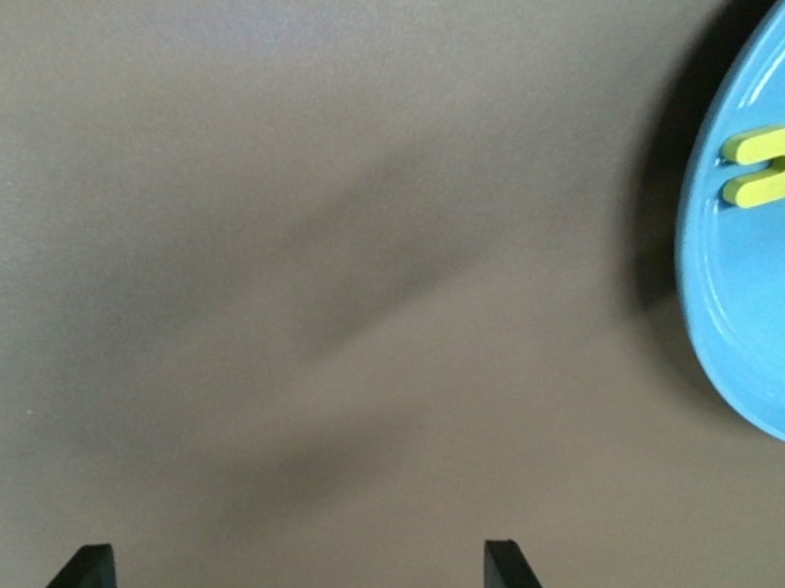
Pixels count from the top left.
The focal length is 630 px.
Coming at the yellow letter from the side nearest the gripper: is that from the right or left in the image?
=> left
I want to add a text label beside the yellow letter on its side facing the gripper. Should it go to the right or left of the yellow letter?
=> left
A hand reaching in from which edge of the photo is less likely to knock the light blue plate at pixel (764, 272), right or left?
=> left
